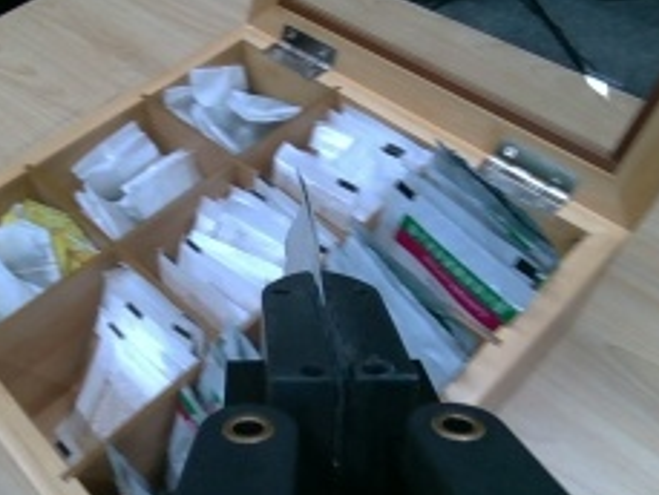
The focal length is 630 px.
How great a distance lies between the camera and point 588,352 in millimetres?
314

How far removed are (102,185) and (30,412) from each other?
11.3cm

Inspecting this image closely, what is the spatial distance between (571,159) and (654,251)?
0.384ft

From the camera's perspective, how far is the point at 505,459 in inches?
2.58

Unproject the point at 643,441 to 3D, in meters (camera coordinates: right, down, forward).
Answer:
(0.137, 0.086, 0.286)

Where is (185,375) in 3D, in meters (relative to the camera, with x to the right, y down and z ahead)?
(-0.052, 0.046, 0.218)

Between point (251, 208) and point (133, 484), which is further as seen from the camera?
point (251, 208)

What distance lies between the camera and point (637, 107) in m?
0.26

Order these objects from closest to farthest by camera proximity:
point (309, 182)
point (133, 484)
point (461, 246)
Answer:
1. point (133, 484)
2. point (461, 246)
3. point (309, 182)

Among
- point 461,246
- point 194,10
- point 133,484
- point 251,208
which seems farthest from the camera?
point 194,10

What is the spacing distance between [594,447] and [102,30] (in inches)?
17.39

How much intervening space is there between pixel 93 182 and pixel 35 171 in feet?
0.09

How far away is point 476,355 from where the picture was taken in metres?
0.23

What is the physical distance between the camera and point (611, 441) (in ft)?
0.94

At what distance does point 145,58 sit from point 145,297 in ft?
0.91

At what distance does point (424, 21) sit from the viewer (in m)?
0.32

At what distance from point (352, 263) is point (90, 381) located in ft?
0.40

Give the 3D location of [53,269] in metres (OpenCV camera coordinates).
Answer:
(-0.120, 0.009, 0.261)

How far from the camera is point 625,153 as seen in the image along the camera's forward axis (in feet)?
0.86

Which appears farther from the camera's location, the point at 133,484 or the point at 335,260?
the point at 335,260

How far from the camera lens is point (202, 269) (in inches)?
9.94

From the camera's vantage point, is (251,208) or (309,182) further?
(309,182)

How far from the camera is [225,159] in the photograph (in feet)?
0.96
